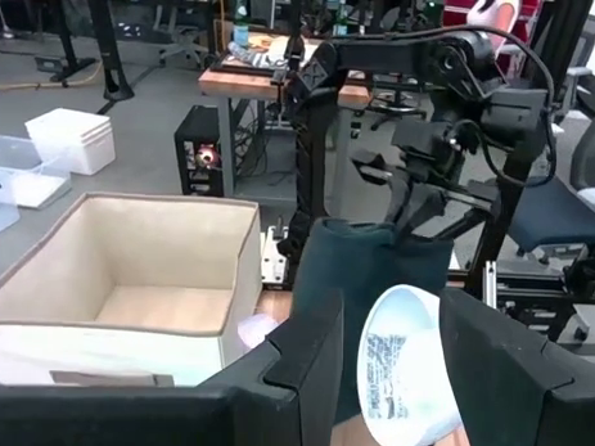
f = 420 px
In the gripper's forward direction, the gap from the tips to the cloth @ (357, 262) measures 338 millimetres.
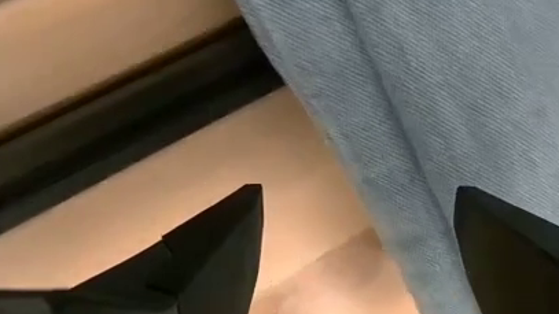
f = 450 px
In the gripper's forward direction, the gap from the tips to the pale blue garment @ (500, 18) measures 15 millimetres.
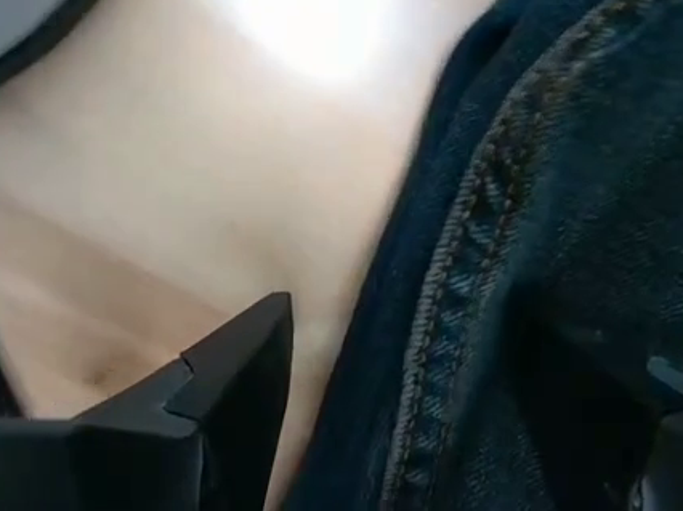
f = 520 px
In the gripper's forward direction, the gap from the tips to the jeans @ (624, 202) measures 5 millimetres.
